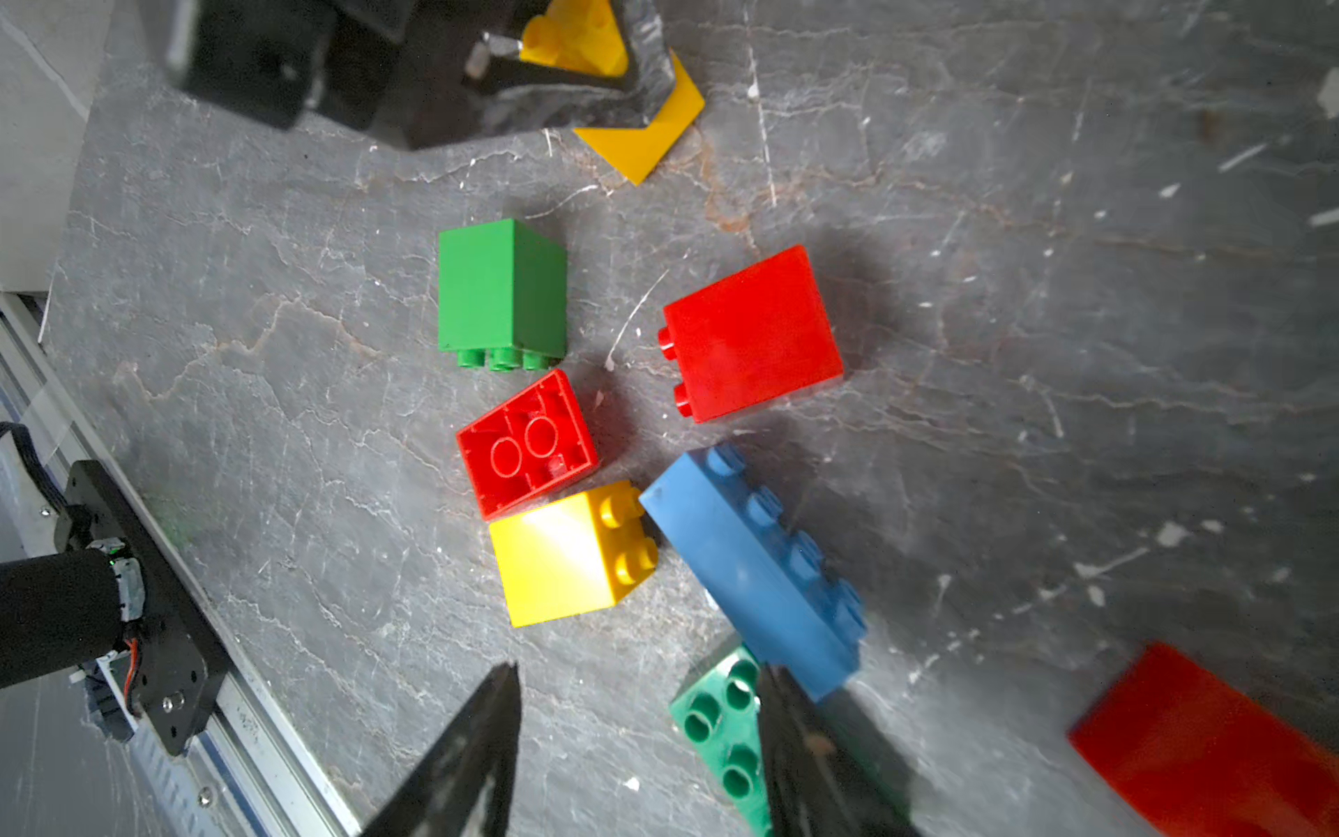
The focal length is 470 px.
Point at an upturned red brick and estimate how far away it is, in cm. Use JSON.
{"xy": [524, 442], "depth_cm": 16.1}
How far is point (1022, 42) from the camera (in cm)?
12.2
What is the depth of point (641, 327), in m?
0.16
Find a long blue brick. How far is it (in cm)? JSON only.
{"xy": [754, 564], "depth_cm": 11.8}
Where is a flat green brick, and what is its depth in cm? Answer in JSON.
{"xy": [714, 713], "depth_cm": 13.3}
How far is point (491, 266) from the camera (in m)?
0.15
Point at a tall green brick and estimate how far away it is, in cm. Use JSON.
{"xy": [500, 291], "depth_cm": 15.0}
